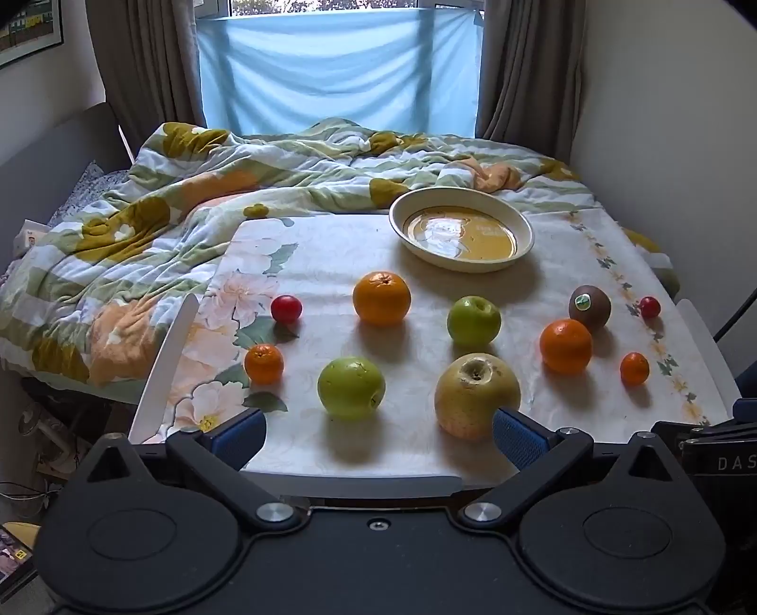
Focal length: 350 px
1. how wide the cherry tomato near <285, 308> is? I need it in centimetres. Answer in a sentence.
The cherry tomato near <285, 308> is roughly 3.2 cm across.
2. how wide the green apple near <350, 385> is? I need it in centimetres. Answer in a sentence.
The green apple near <350, 385> is roughly 5.1 cm across.
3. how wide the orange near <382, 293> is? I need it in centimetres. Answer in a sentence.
The orange near <382, 293> is roughly 5.5 cm across.
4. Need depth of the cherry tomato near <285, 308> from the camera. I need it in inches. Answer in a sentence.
Measured from the camera, the cherry tomato near <285, 308> is 13.4 in away.
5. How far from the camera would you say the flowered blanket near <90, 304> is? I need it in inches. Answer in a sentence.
In camera coordinates, the flowered blanket near <90, 304> has a depth of 24.4 in.
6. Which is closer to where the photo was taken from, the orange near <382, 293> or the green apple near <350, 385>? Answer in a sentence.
Of the orange near <382, 293> and the green apple near <350, 385>, the lower depth value goes to the green apple.
